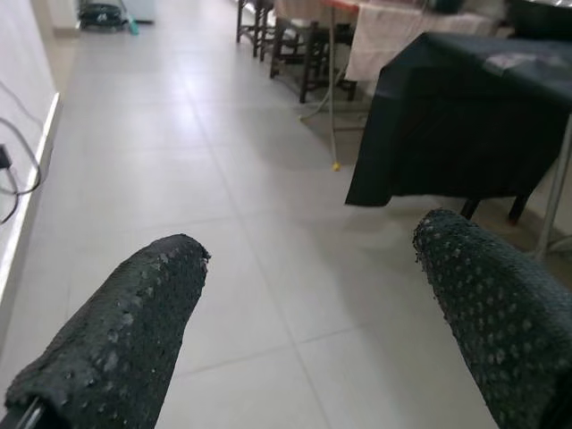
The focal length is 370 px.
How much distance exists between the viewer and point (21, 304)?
910 millimetres

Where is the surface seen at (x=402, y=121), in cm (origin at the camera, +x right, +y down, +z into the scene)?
(29.2, -23.8, 94.1)

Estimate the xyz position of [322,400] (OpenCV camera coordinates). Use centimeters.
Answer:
(7.5, 42.4, 83.0)

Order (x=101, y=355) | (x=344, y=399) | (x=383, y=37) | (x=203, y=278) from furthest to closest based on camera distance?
(x=383, y=37)
(x=344, y=399)
(x=203, y=278)
(x=101, y=355)

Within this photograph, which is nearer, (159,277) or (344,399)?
(159,277)

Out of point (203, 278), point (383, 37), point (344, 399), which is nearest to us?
point (203, 278)

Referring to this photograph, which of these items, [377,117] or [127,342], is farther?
[377,117]

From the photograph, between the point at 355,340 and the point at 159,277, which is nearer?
the point at 159,277

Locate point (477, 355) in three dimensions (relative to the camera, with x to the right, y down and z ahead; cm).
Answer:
(3.8, 2.8, 7.4)

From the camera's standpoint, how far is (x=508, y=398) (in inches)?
2.58

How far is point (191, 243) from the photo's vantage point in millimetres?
96

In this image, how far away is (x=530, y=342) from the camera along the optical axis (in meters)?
0.061

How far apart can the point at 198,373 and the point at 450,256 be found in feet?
2.873

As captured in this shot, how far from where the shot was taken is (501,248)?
0.253ft

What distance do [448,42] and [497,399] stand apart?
0.910 meters

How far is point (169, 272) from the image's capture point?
0.080 meters

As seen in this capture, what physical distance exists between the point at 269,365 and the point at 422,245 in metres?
0.859

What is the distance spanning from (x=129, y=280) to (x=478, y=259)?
0.234ft

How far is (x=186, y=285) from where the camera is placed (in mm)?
87

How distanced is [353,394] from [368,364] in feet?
0.284

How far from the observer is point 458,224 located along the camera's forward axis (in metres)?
0.091

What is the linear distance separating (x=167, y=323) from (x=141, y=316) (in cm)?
1.1

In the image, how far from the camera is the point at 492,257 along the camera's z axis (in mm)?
75
